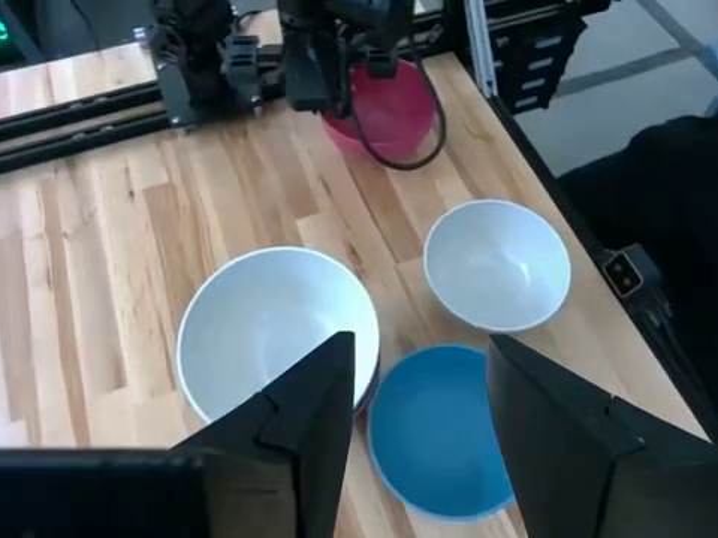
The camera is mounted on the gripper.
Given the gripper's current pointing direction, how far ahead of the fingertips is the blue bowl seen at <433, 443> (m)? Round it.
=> Roughly 0.29 meters ahead of the tips.
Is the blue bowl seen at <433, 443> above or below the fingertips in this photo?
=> The blue bowl seen at <433, 443> appears below the fingertips in the photo.
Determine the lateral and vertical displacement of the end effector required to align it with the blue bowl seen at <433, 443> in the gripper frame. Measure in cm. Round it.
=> It's 4 centimeters right and 26 centimeters down in the gripper's frame.
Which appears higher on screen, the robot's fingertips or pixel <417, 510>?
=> In the picture, the robot's fingertips appear higher than pixel <417, 510>.
